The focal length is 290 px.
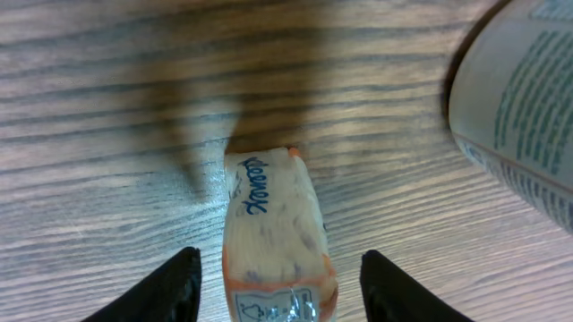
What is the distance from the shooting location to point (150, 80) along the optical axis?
0.08 metres

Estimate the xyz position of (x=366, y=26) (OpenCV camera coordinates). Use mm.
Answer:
(24, -40, 86)

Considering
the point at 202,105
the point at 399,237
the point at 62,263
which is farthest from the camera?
the point at 399,237

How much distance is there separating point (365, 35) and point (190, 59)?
0.171 feet

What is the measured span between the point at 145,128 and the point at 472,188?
0.443ft

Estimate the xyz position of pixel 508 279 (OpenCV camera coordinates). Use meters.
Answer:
(0.136, 0.073, 0.175)

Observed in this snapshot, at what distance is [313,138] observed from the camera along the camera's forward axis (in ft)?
0.34

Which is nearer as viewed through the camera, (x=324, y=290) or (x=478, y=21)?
(x=324, y=290)

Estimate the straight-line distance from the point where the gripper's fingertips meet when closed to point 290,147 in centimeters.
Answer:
4.0

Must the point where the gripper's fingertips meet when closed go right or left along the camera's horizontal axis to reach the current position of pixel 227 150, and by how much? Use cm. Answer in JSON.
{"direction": "left", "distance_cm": 1.9}

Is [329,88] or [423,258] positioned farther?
[423,258]

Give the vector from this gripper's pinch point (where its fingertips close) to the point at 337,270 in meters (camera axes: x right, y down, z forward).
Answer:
(0.027, 0.020, 0.048)

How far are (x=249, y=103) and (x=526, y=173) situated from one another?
0.258 feet

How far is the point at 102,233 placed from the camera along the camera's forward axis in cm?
10.8

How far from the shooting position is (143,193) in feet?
0.34

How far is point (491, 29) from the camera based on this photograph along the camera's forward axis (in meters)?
0.08

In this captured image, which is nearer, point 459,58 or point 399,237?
point 459,58

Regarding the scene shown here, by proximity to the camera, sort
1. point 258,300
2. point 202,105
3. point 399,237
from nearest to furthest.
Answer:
point 258,300 < point 202,105 < point 399,237

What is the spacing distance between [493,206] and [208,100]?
13.9 centimetres

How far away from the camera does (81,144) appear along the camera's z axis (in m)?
0.09

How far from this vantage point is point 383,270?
7.7 centimetres

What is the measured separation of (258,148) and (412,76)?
5.7 centimetres

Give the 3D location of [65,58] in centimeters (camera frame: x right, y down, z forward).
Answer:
(-5.9, -2.7, 7.7)

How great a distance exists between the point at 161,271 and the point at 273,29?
0.07 meters

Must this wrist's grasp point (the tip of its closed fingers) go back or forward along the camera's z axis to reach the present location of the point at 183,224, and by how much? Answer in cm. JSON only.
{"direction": "forward", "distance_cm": 1.7}

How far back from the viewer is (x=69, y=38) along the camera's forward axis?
0.07 metres

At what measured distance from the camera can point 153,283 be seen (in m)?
0.07
